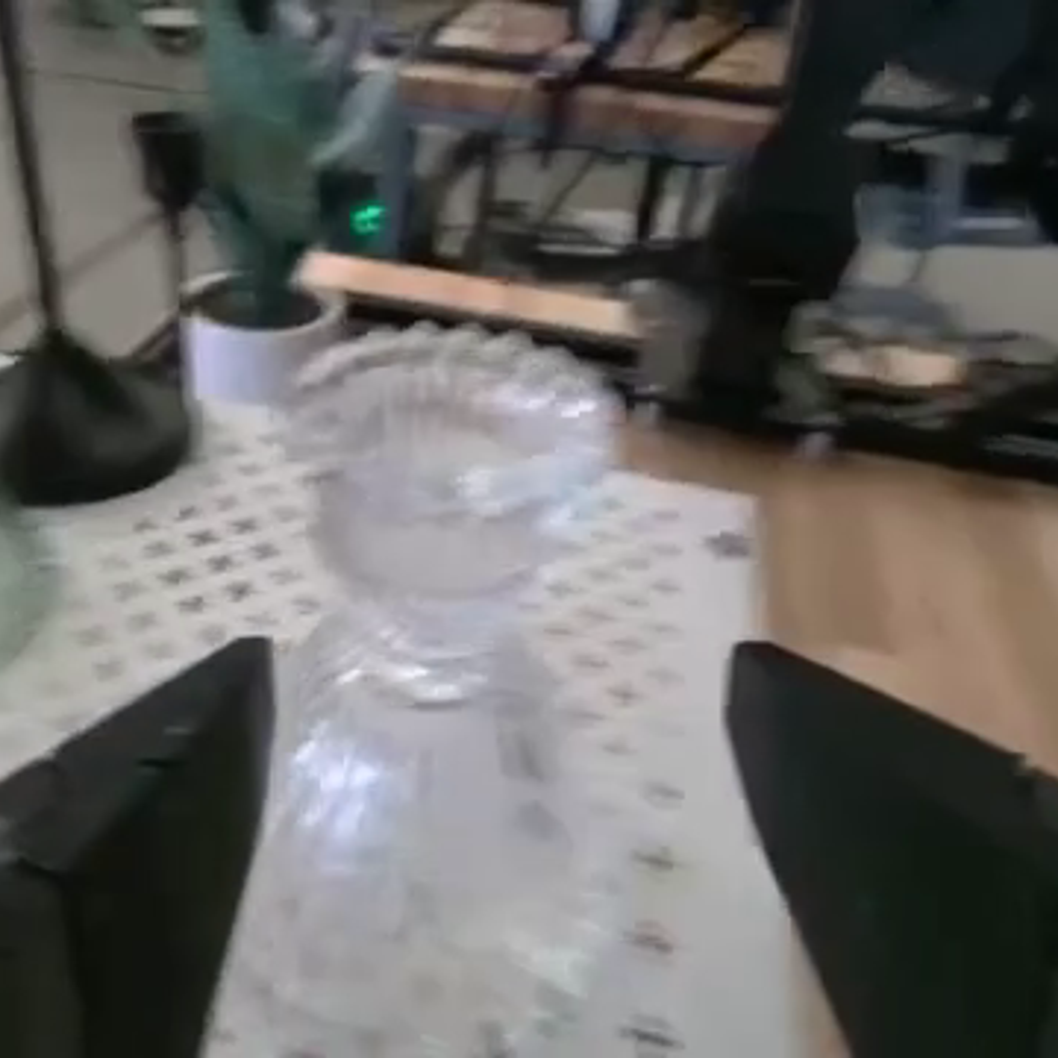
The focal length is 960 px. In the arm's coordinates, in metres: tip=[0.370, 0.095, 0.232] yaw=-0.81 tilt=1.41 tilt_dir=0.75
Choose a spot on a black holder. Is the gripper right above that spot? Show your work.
Black holder: pixel (77, 421)
Where the gripper would land: (458, 1041)
Offset right in the image ≈ -0.095 m
Offset up in the image ≈ 0.138 m
Image right, in the arm's axes = (cos(yaw), sin(yaw)) = (cos(-0.81), sin(-0.81)) = (0.689, -0.724)
Image up, in the arm's axes = (-sin(yaw), cos(yaw)) = (0.724, 0.689)
Move = offset right × image right + offset up × image up = -0.095 × (0.689, -0.724) + 0.138 × (0.724, 0.689) = (0.034, 0.164) m
Target = tip + move = (0.370, 0.095) + (0.034, 0.164) = (0.404, 0.259) m
Distance to move = √(0.034² + 0.164²) = 0.167 m
Lined up (within 0.02 m)? 0.167 ≥ 0.02, so no
